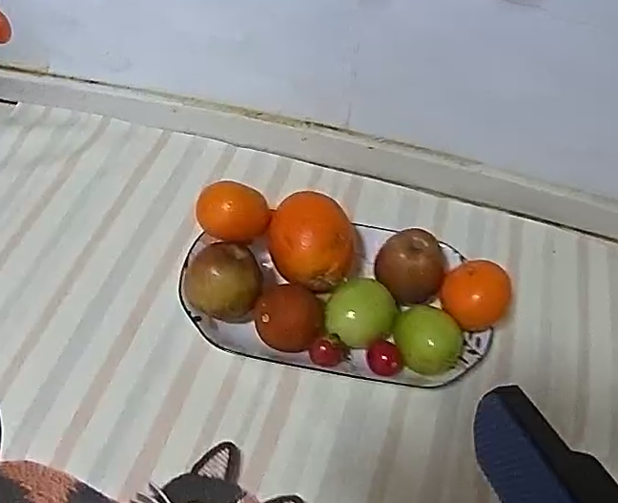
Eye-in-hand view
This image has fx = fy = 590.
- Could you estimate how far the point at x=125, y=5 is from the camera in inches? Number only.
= 22
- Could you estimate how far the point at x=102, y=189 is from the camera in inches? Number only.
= 24
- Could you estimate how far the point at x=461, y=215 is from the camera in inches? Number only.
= 24
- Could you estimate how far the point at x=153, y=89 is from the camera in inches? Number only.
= 25
